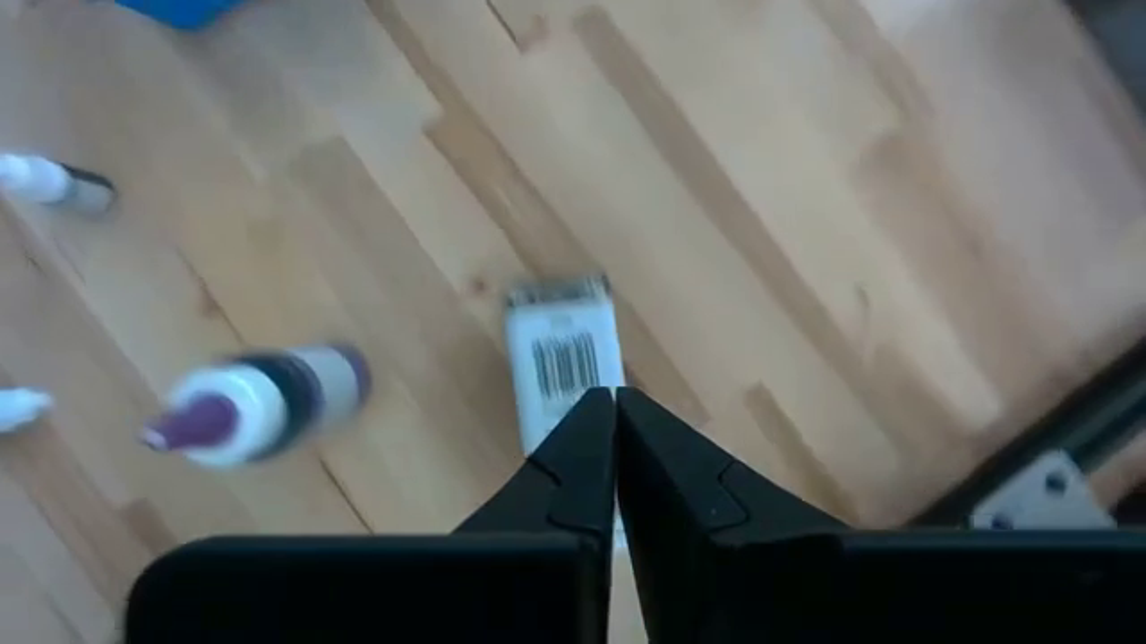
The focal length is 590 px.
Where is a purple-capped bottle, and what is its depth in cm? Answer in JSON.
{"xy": [253, 403], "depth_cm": 16.9}
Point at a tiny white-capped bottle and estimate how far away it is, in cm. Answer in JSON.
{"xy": [45, 181], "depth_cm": 22.3}
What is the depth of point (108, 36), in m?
0.257
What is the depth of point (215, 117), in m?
0.259
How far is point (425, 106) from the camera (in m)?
0.264
